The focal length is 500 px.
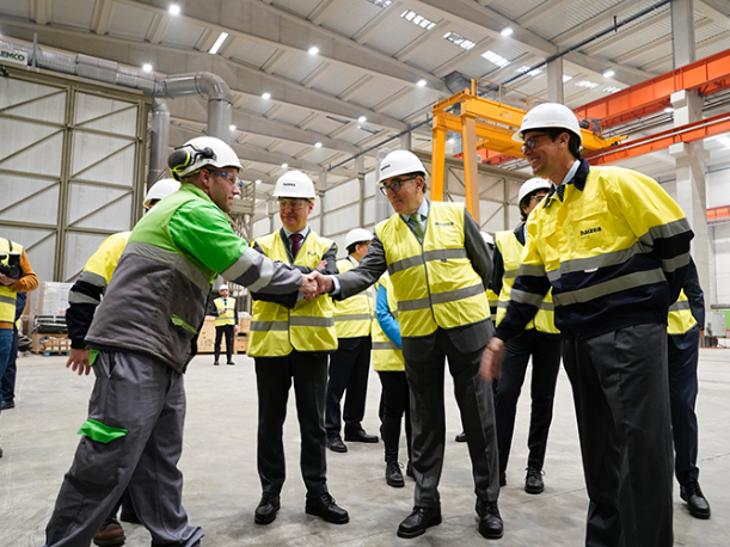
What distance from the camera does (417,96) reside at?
845 inches

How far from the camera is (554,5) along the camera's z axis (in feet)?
52.2

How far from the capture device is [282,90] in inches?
824

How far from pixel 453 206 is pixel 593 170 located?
1.06 m

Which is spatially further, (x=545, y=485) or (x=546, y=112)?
(x=545, y=485)

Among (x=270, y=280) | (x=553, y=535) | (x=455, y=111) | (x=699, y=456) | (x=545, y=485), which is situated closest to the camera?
(x=270, y=280)

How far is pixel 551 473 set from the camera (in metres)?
3.77

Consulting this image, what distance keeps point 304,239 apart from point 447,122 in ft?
43.3

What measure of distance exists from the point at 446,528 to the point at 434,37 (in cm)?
1796

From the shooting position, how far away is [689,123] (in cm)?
1559

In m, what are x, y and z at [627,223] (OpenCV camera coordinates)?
(1.05, -0.20, 2.02)

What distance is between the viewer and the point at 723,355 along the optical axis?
616 inches

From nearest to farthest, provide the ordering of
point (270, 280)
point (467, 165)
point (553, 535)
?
point (270, 280)
point (553, 535)
point (467, 165)

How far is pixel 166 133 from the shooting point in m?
18.3

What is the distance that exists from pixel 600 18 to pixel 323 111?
10976 millimetres

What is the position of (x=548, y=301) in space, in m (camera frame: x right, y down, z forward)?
(1.24, 0.19, 3.42)

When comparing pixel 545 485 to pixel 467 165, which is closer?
pixel 545 485

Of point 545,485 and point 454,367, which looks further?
point 545,485

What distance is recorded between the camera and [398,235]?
3062 mm

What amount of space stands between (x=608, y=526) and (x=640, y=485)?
0.38 meters

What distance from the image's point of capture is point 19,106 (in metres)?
15.2

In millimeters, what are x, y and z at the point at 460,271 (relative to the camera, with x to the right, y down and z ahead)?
(554, -10, 2923)

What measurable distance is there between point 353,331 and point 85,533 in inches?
133
